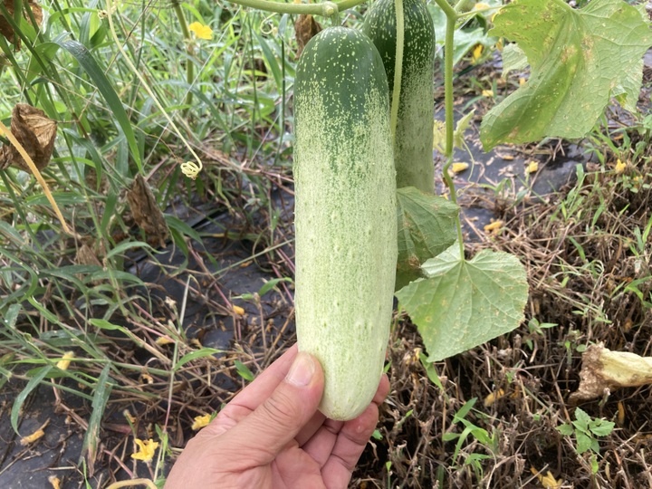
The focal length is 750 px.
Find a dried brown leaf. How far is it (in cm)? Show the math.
Position in the image: (147, 211)
Edge pixels: (134, 179), (162, 245)
Apparent size = √((162 - 134)² + (245 - 179)²) = 72 px
Real size ≈ 6.4 cm
Distance from the camera = focal length · real size / apparent size = 750 · 6.4 / 72 = 66.7 cm
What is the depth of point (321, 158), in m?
0.48
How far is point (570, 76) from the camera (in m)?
0.53
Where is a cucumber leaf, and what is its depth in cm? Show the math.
Position in the image: (465, 300)
Edge pixels: (414, 322), (525, 274)
Apparent size = √((525 - 414)² + (322 - 274)²) = 121 px
Real size ≈ 9.9 cm
Distance from the camera = focal length · real size / apparent size = 750 · 9.9 / 121 = 61.4 cm
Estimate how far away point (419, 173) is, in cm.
57.4
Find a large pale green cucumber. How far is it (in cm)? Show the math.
Position in the image: (345, 215)
Edge pixels: (340, 27), (348, 418)
Apparent size = √((348 - 340)² + (418 - 27)²) = 391 px
Real size ≈ 25.0 cm
Distance from the camera = focal length · real size / apparent size = 750 · 25.0 / 391 = 48.0 cm
